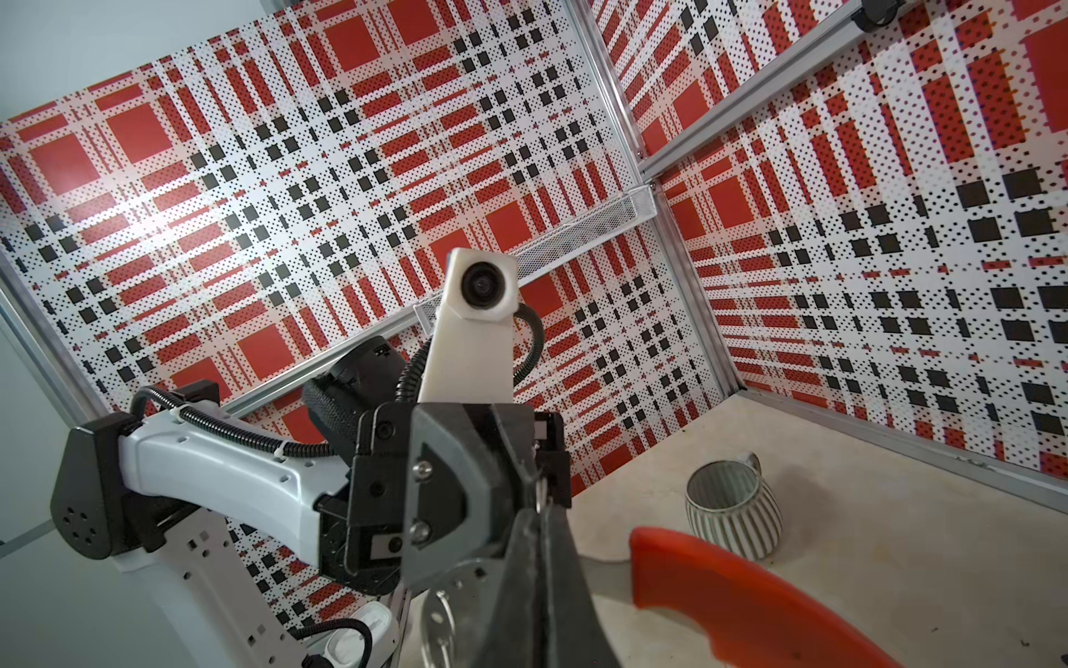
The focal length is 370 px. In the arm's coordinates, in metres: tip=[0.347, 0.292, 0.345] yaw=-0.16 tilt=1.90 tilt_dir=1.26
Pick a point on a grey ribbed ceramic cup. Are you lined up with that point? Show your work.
Grey ribbed ceramic cup: pixel (728, 530)
Where the gripper would land, going straight down: below the image
Offset right in the image ≈ 0.116 m
Offset up in the image ≈ 0.297 m
Image right, in the arm's axes = (cos(yaw), sin(yaw)) = (cos(-0.16), sin(-0.16)) = (0.987, -0.159)
Image up, in the arm's axes = (-sin(yaw), cos(yaw)) = (0.159, 0.987)
Move = offset right × image right + offset up × image up = 0.116 × (0.987, -0.159) + 0.297 × (0.159, 0.987) = (0.162, 0.275) m
Target = tip + move = (0.347, 0.292) + (0.162, 0.275) = (0.509, 0.567) m
Distance to move = √(0.162² + 0.275²) = 0.319 m
Lined up (within 0.02 m)? 0.319 ≥ 0.02, so no
